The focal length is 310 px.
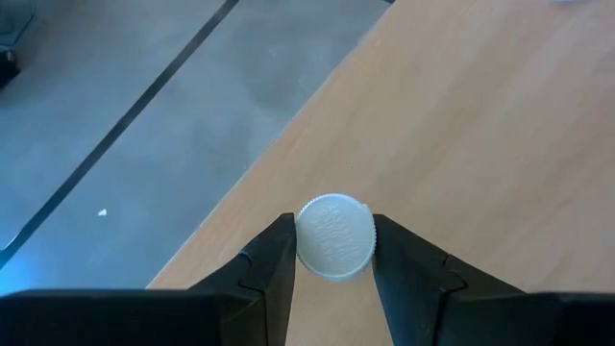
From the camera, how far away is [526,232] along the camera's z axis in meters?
0.132

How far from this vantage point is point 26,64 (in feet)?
5.890

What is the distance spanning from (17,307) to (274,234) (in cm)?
5.6

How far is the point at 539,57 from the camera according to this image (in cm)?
15.4

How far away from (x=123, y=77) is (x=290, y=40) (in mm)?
888

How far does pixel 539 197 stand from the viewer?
135 millimetres

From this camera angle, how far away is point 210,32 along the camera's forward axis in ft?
4.966

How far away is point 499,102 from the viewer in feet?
0.499

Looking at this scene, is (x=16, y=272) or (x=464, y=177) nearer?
(x=464, y=177)

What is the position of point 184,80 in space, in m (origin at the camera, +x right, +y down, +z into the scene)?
(-0.588, -0.446, 1.450)

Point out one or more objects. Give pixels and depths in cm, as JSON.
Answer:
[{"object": "white ribbed cap", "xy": [334, 236], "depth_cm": 9.4}, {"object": "shelf board", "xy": [461, 125], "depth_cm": 15.3}]

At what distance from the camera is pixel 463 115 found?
0.507ft

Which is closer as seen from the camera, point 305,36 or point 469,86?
point 469,86

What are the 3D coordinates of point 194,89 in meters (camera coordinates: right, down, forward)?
(-0.525, -0.391, 1.416)

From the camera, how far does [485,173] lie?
0.144 metres

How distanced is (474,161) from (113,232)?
4.790 ft

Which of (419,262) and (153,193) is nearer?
(419,262)

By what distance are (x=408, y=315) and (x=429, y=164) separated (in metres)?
0.092
